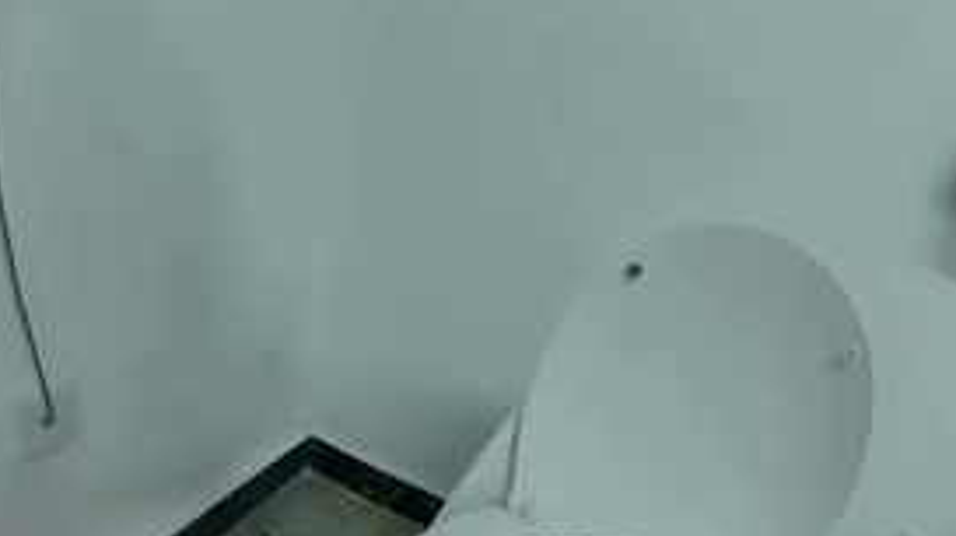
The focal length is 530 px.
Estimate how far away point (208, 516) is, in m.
0.822
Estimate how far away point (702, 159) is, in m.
0.833
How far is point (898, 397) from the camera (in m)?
0.826
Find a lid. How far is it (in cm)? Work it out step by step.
Pixel: (712, 380)
Edges: (543, 364), (870, 424)
Apparent size = sqrt((870 - 543)^2 + (424 - 364)^2) = 332 px
Real size ≈ 37.5 cm
Distance = focal length * real size / apparent size = 530 * 37.5 / 332 = 59.9 cm
